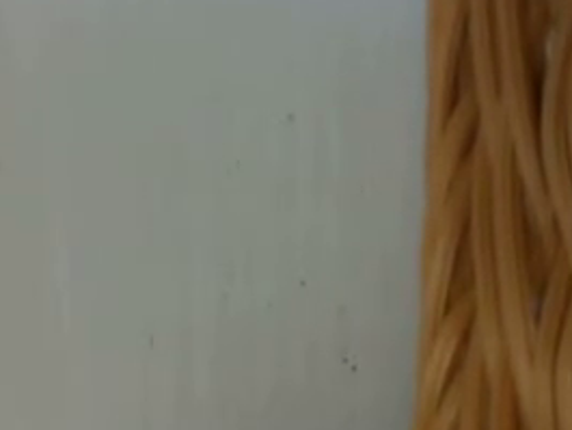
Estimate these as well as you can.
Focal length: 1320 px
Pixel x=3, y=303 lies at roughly 0.192 m from the camera.
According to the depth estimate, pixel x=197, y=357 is 0.204 m from the camera.
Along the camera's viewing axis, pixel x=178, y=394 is 0.201 m out.
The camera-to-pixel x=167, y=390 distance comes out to 0.201 m.
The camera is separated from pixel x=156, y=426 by 0.199 m.
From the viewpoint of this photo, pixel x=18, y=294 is 0.193 m away.
